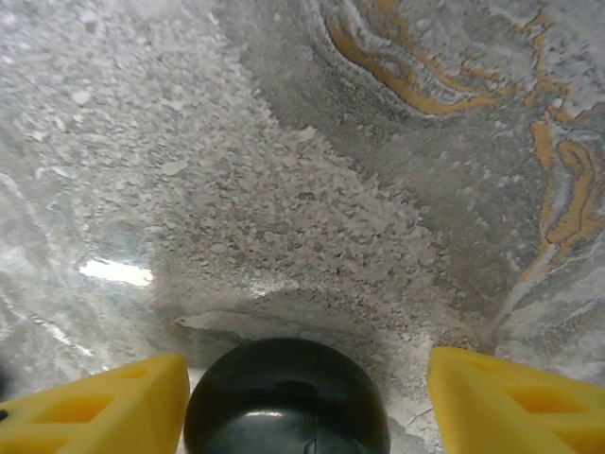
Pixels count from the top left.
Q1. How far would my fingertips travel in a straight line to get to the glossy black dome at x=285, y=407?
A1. 1.9 cm

